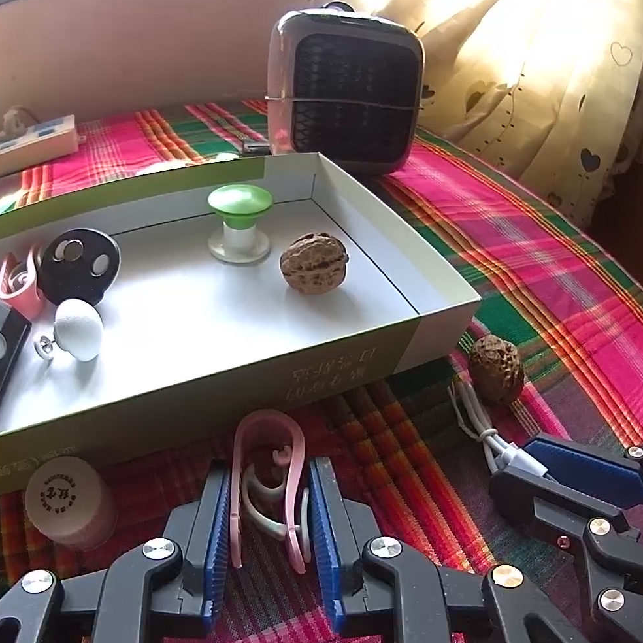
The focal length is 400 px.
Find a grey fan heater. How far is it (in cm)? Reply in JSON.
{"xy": [344, 91], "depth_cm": 22.9}
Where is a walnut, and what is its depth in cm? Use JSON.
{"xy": [312, 263], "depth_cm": 17.2}
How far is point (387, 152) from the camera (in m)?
0.266
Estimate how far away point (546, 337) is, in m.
0.188
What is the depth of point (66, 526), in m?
0.097
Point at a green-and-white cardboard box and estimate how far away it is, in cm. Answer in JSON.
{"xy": [151, 395], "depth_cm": 10.8}
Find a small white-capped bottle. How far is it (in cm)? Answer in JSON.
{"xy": [70, 502], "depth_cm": 10.2}
